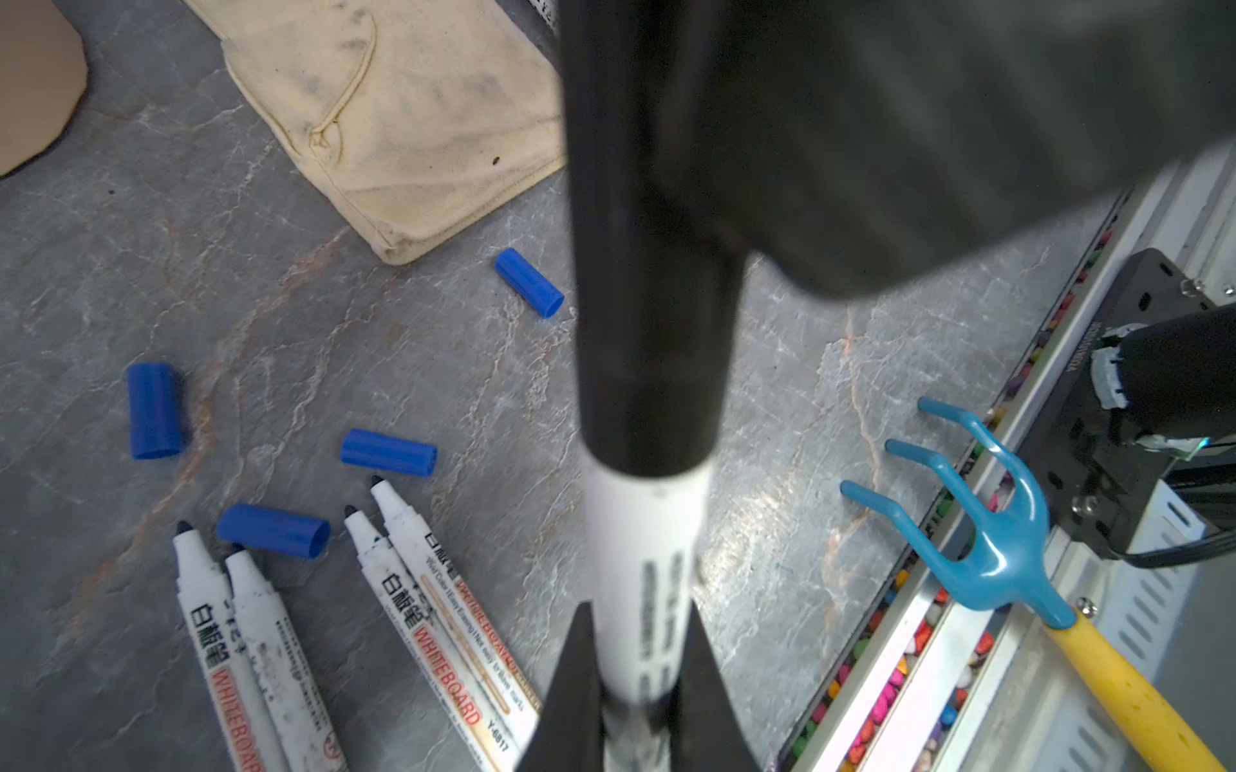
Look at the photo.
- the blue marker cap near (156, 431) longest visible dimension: 35 mm
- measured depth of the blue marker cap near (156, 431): 167 mm
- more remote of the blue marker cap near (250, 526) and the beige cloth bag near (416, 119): The beige cloth bag
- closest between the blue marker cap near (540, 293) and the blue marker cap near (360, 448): The blue marker cap near (360, 448)
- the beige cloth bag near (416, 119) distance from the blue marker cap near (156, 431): 168 mm
